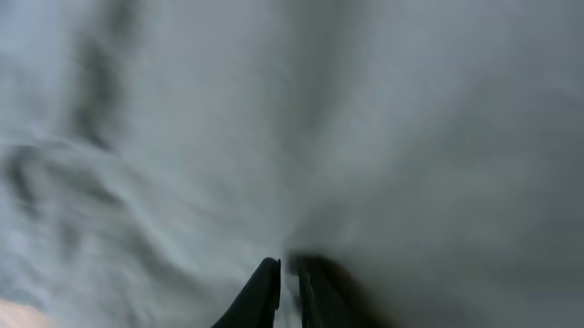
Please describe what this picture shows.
The picture shows a blurry close-up of wrinkled grey fabric, with the dark, pointed tips of what appears to be a gripper at the bottom edge.

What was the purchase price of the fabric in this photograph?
Cannot be determined from the photo.

Would you say pixel (232, 56) or pixel (448, 78) is farther from the camera?
pixel (232, 56)

depth of the point near (182, 108)
In cm, please.
11.7 centimeters

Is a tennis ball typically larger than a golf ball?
Yes, a tennis ball is typically larger than a golf ball.

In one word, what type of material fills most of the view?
Fabric

